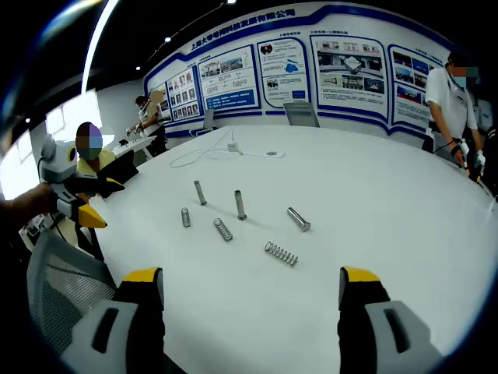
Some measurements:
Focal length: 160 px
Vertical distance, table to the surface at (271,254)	0 cm
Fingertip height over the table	8 cm
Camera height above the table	20 cm
